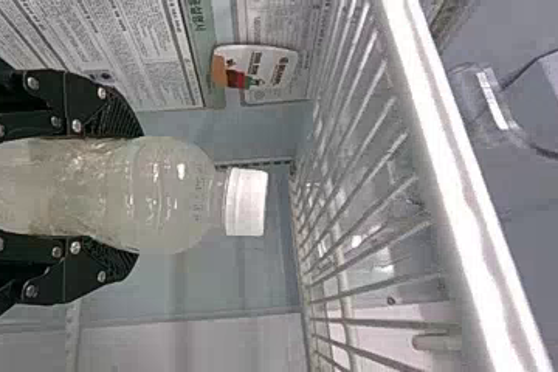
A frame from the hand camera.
the white cap est. width - 17 millimeters.
camera depth of the bottle - 131 millimeters.
spatial distance the printed notice at pixel (113, 41) to the bottle at pixel (137, 192) - 165 millimeters.
